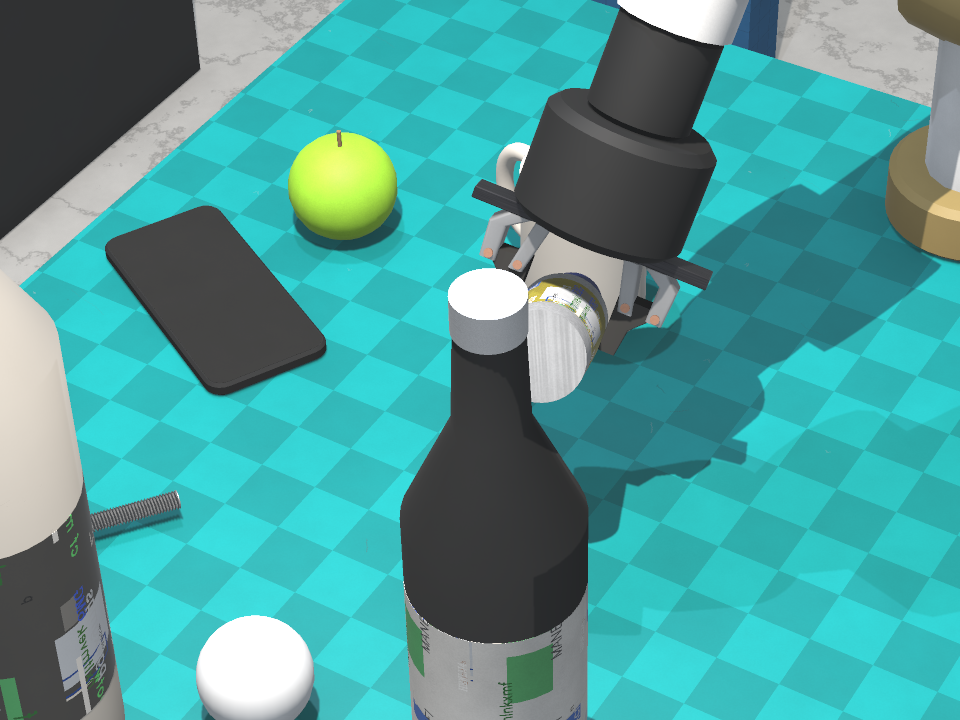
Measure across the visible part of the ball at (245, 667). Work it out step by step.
Real span ≈ 5.3 cm
Opposite edges: (196, 667), (313, 667)
Apparent span = 313 - 196 = 117 px
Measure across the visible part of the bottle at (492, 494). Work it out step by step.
Real span ≈ 7.1 cm
Opposite edges: (405, 494), (584, 494)
Apparent span = 584 - 405 = 179 px
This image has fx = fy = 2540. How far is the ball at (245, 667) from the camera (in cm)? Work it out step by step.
Depth = focal length × real span / apparent span = 2540 × 5.3 / 117 = 115.1 cm
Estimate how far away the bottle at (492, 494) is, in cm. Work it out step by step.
Depth = focal length × real span / apparent span = 2540 × 7.1 / 179 = 100.7 cm
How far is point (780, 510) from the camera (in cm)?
128.2
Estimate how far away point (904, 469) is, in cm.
130.2
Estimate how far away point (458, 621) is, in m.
1.014
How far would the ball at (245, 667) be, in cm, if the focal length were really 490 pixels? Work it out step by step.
Depth = focal length × real span / apparent span = 490 × 5.3 / 117 = 22.2 cm
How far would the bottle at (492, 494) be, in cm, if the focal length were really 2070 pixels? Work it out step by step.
Depth = focal length × real span / apparent span = 2070 × 7.1 / 179 = 82.1 cm
